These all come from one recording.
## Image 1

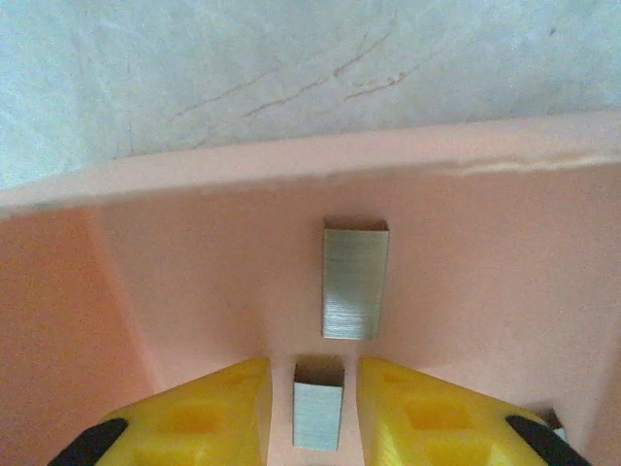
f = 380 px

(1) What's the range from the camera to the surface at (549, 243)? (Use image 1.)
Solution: 7.8 cm
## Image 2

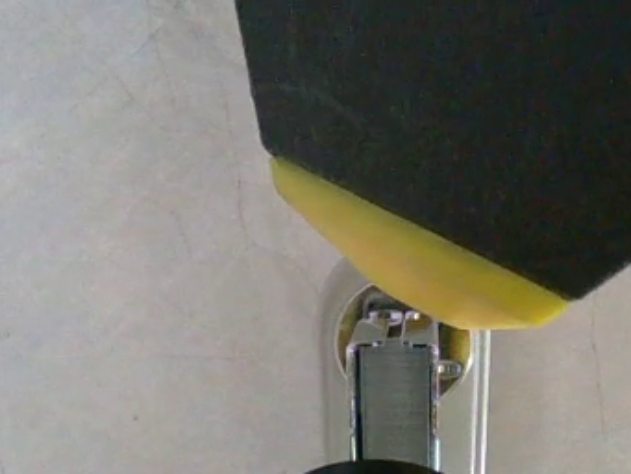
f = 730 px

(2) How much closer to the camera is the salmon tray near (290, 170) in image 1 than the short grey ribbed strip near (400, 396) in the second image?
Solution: 3.8 cm
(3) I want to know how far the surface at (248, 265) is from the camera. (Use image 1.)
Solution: 8.6 cm
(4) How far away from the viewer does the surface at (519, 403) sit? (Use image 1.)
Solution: 10.0 cm
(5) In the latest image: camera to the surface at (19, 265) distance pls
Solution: 20.1 cm
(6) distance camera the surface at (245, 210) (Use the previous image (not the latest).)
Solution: 7.9 cm
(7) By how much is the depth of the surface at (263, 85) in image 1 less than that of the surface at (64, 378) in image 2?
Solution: 12.8 cm
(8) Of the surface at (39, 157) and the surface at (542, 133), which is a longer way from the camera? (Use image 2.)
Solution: the surface at (39, 157)
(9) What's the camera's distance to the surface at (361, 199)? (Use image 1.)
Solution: 7.6 cm
